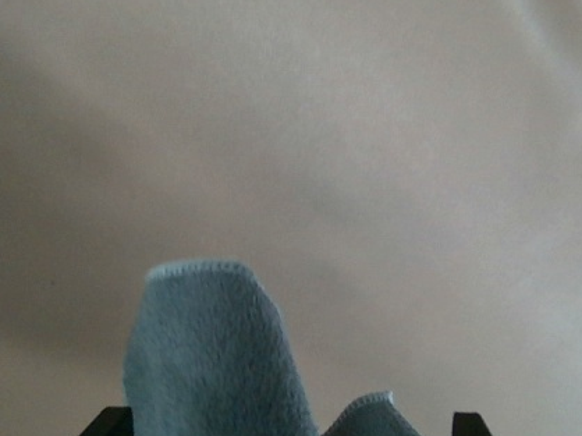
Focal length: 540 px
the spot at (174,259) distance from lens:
42.2 centimeters
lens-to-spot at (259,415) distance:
14.7 centimeters
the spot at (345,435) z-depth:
20.8 centimeters
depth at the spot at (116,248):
40.3 centimeters
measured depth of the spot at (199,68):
36.0 centimeters
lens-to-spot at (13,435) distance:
45.1 centimeters
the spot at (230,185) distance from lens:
40.8 centimeters
